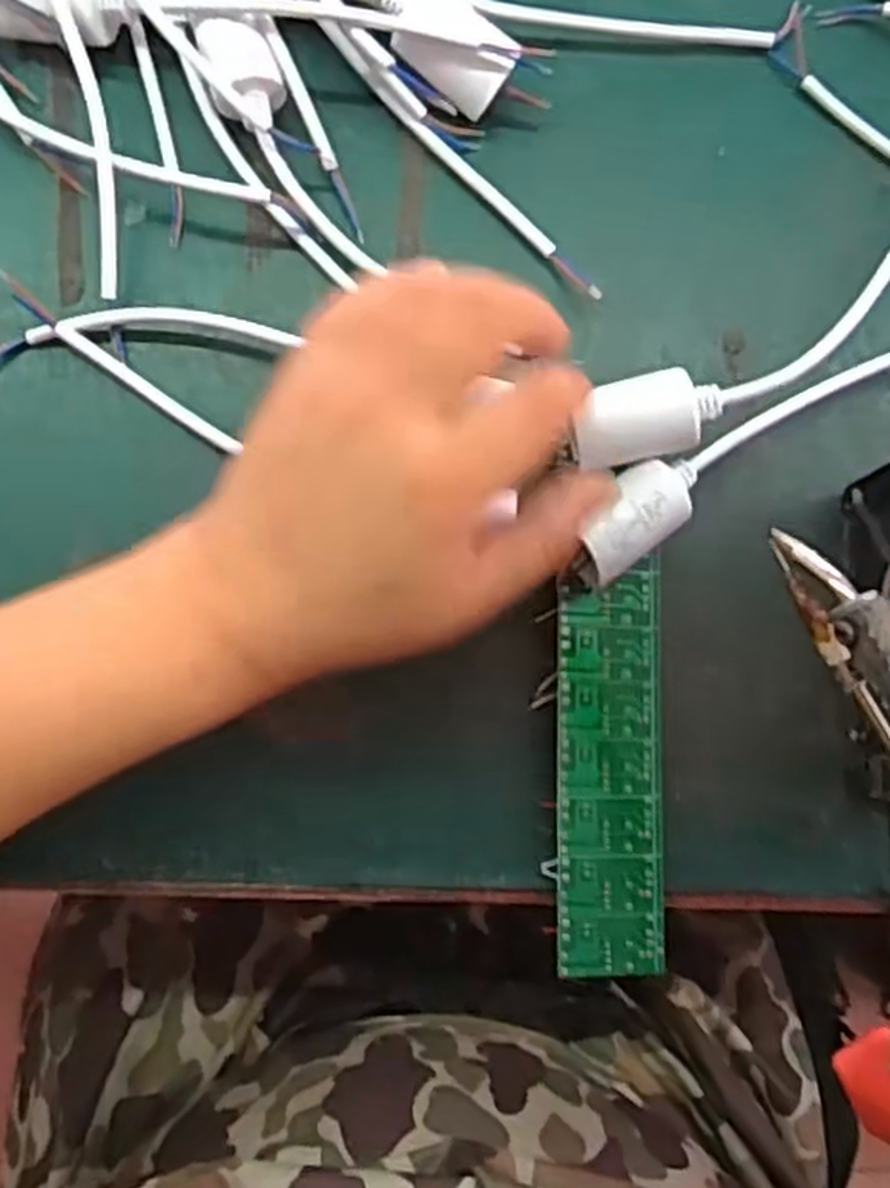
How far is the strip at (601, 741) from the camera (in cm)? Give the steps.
Edges: (614, 581), (611, 977)
Physical span ≈ 14.3 cm
Span in pixels = √((614 - 611)² + (977 - 581)²) = 396 px
Focal length ≈ 1010 px
Distance from the camera = focal length × physical span / span in pixels = 1010 × 14.3 / 396 = 36.5 cm
